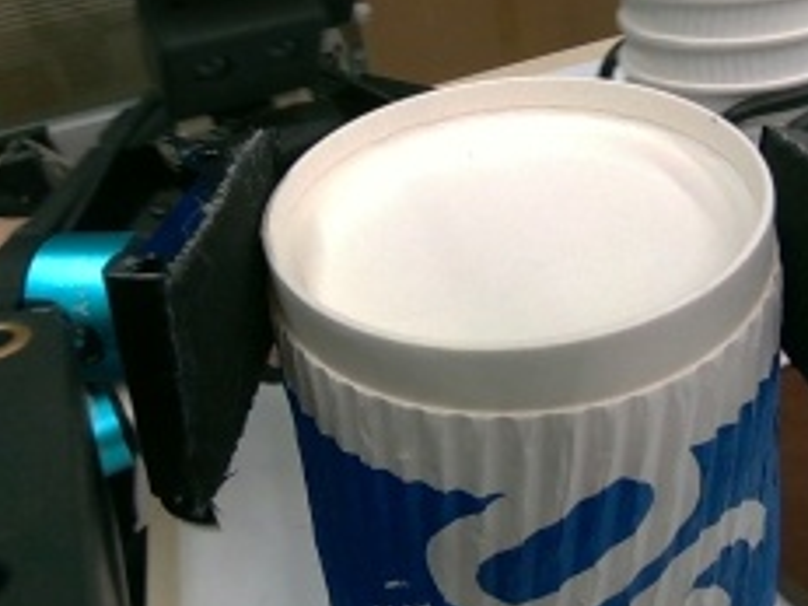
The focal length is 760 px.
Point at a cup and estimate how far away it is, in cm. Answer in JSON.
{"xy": [529, 383], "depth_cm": 7.4}
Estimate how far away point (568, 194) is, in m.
0.102
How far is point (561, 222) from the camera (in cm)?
9.7
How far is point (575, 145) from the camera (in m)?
0.116
